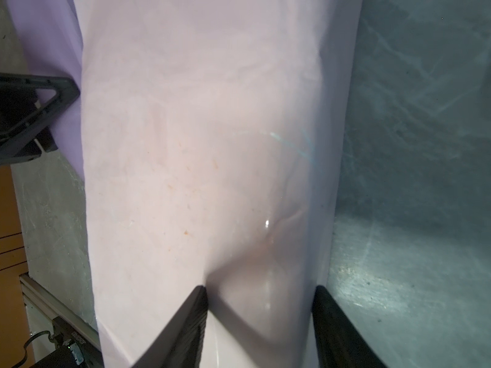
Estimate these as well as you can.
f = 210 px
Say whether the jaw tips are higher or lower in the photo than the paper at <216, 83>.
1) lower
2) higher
1) lower
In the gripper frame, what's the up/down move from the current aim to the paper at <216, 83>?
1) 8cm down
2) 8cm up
2) 8cm up
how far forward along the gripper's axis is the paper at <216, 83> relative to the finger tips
1cm
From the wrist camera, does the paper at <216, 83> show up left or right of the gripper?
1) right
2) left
2) left
